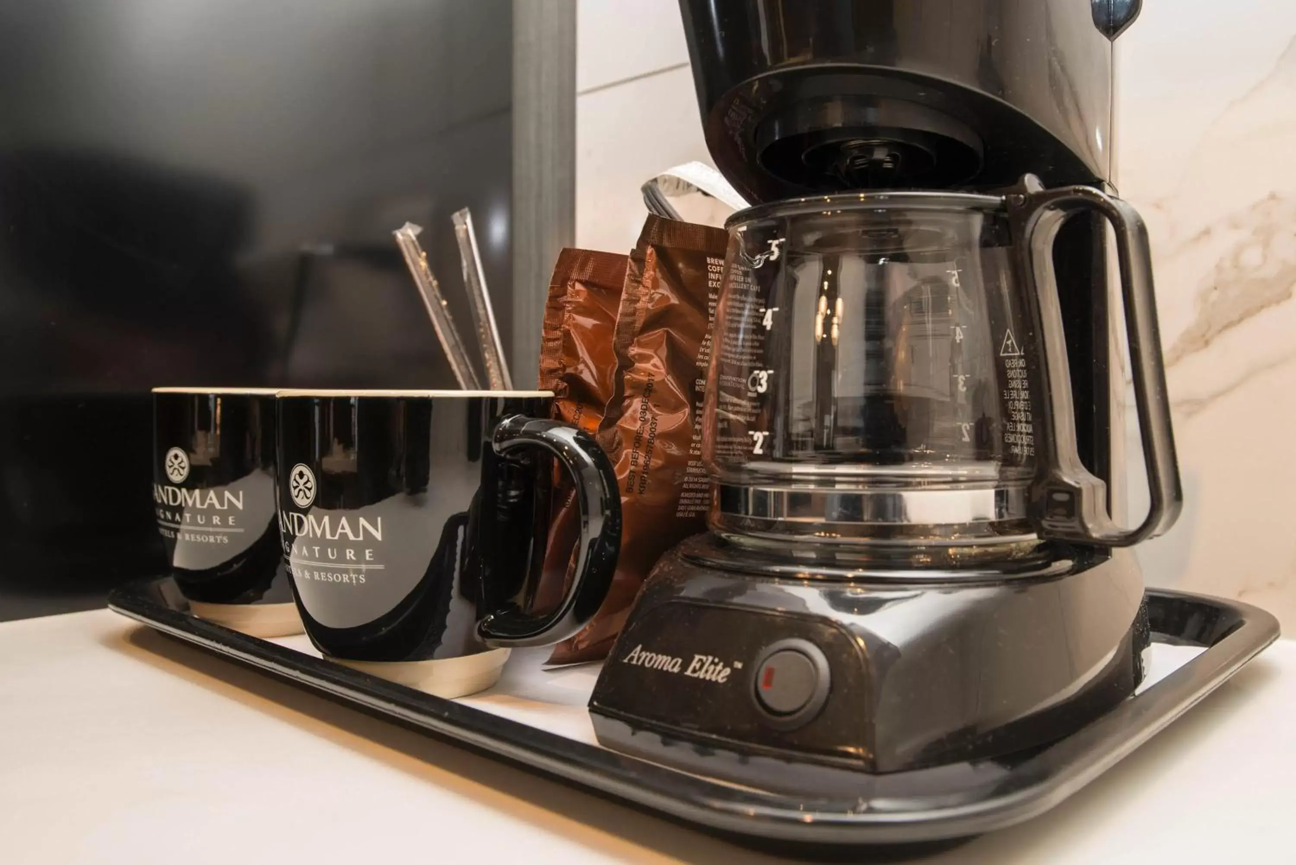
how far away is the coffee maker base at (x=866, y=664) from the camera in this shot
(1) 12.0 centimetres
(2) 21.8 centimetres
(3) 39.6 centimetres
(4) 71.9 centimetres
3
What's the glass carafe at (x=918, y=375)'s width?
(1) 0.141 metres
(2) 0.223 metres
1
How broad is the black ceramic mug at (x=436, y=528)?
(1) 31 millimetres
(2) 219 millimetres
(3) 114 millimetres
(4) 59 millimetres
3
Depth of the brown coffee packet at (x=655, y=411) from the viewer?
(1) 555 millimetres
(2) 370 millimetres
1
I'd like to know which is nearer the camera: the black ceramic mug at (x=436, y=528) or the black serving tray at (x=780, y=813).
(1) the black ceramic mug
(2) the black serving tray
2
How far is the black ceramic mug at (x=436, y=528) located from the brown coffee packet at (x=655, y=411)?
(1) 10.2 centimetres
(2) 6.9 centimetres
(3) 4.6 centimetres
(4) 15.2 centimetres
1
